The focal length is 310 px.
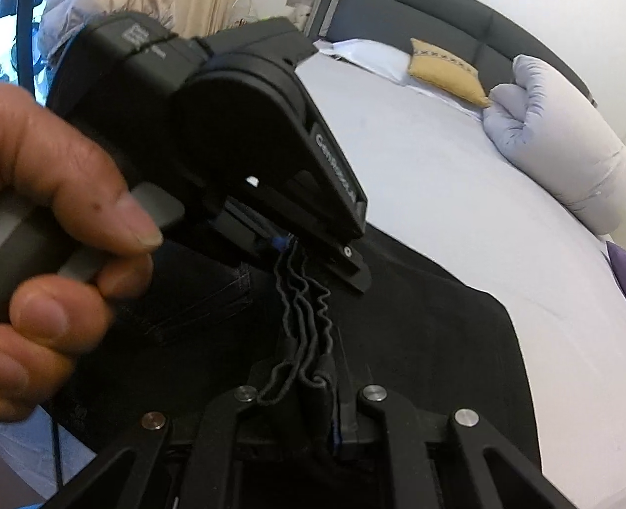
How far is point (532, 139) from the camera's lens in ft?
2.519

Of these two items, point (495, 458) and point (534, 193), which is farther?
point (534, 193)

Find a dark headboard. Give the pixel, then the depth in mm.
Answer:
(453, 22), 1353 mm

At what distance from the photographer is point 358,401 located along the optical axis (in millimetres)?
76

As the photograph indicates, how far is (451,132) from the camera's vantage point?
0.854 m

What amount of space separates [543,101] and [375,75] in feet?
2.493

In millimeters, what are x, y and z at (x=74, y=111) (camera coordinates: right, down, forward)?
(-77, -47, 67)

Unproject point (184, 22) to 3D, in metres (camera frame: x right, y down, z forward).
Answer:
(-0.687, -1.269, 1.183)

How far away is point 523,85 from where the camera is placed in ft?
2.889

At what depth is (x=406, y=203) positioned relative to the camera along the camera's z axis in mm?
404

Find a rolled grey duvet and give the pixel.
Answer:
(561, 150)

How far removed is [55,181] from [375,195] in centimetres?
36.8

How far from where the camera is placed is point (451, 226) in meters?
0.402

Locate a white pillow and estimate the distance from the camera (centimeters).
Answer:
(369, 56), 126.1 centimeters

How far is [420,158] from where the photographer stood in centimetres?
55.9

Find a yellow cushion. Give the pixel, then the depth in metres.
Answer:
[446,71], 1.208 metres

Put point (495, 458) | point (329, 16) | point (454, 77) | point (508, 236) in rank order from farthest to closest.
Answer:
point (329, 16) > point (454, 77) > point (508, 236) > point (495, 458)

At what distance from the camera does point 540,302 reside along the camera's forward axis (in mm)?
352

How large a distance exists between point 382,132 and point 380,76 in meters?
0.892

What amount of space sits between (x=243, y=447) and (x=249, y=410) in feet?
0.037

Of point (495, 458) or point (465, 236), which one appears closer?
point (495, 458)
